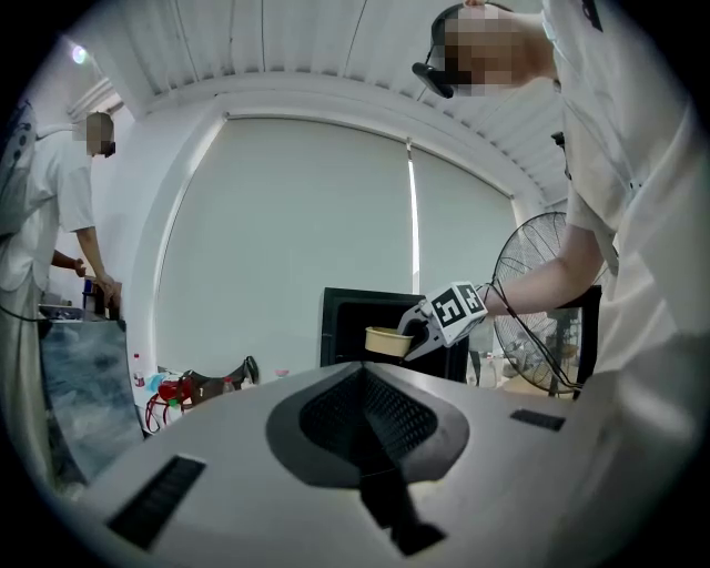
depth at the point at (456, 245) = 49.4 in
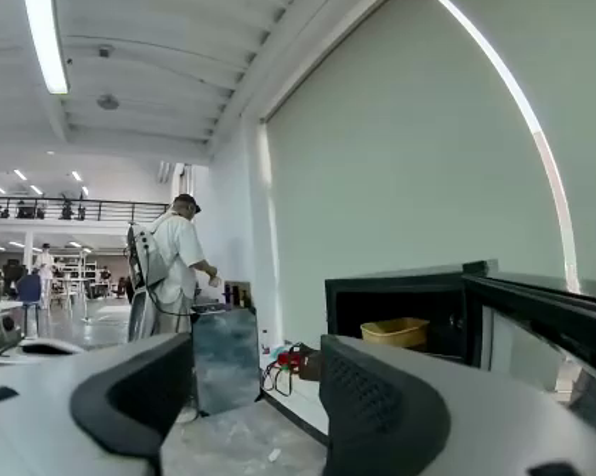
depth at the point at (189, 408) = 47.2 in
